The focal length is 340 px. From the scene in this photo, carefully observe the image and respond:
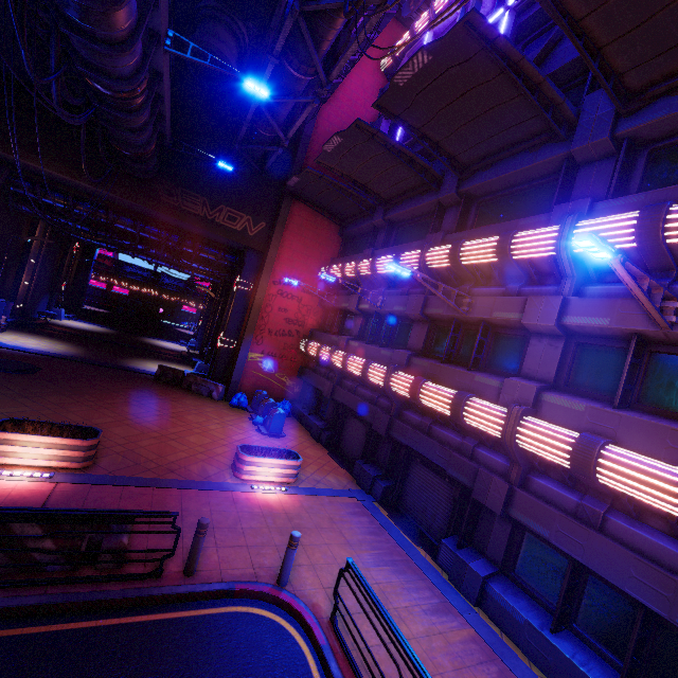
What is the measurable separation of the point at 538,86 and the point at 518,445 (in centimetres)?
882

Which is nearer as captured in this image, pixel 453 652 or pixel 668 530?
pixel 668 530

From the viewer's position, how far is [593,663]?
629 cm

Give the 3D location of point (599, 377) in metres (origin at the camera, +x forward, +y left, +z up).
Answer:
(7.75, -5.94, -0.88)

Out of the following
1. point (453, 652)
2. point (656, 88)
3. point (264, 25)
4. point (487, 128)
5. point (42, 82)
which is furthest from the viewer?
point (264, 25)

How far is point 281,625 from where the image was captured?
6293 millimetres

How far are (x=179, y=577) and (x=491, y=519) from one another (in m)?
7.35

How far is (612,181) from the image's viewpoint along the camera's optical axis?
26.3 ft

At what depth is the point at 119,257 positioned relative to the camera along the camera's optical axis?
1905 inches

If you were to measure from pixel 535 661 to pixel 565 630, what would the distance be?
86 cm

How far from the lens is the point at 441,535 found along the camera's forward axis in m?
10.2

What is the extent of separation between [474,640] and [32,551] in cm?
837

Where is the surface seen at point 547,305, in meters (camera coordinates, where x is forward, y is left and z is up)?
(8.36, -5.13, 0.82)

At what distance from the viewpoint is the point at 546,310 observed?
8.34 m

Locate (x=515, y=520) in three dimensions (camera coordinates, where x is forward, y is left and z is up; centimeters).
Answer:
(834, -434, -447)

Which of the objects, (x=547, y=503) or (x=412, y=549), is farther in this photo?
(x=412, y=549)

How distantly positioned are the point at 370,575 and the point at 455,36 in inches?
501

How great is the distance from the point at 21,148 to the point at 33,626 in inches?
791

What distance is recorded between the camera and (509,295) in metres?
9.77

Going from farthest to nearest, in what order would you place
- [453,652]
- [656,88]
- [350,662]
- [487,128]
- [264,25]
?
[264,25]
[487,128]
[656,88]
[453,652]
[350,662]

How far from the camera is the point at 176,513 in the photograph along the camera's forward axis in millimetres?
6328

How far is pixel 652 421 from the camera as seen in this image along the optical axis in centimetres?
621

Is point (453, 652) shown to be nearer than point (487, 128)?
Yes
